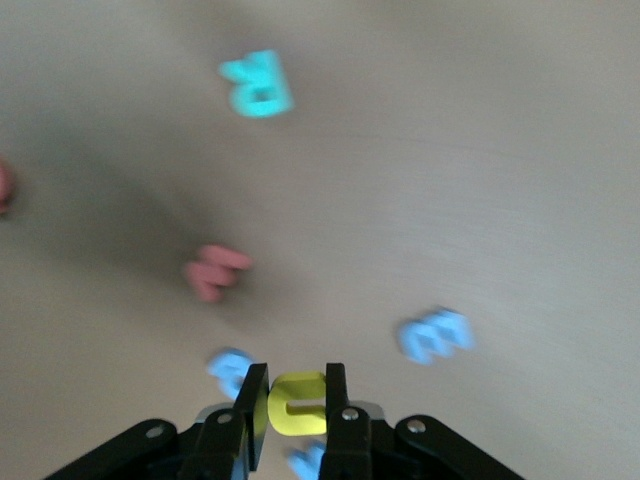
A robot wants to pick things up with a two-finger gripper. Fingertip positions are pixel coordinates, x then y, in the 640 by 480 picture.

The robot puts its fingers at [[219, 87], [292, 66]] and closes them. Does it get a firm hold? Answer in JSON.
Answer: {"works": true}

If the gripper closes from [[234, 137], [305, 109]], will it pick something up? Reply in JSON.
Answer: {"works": false, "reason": "slips"}

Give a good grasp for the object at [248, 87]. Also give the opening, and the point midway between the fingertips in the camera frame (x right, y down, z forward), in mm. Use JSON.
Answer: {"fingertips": [[223, 99], [296, 73]], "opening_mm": 44, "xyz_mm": [-36, -89, 221]}

